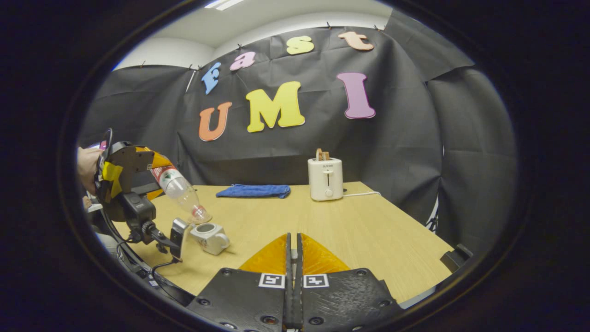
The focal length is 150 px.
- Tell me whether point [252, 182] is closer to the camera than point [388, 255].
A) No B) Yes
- A)
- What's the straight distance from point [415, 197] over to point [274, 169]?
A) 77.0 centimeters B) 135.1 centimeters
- A)
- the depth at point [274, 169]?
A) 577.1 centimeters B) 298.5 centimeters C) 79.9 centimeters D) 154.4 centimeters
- C)
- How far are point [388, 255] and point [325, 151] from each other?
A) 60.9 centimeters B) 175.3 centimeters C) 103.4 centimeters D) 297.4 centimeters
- A)
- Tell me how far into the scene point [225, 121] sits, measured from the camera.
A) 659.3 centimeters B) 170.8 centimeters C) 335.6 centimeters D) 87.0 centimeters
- D)
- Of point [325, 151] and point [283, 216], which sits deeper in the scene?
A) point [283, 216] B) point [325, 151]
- B)
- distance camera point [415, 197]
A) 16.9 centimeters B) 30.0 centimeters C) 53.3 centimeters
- C)
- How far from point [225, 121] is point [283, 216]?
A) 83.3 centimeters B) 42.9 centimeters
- A)
